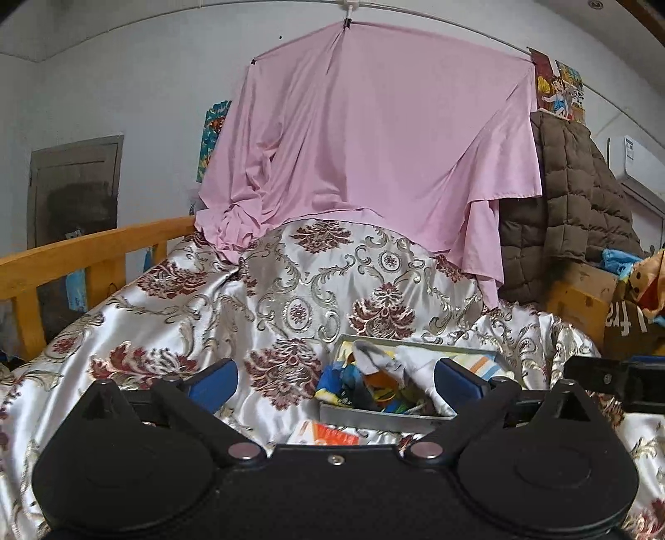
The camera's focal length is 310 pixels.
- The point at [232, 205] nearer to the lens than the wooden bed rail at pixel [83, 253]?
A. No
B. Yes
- A
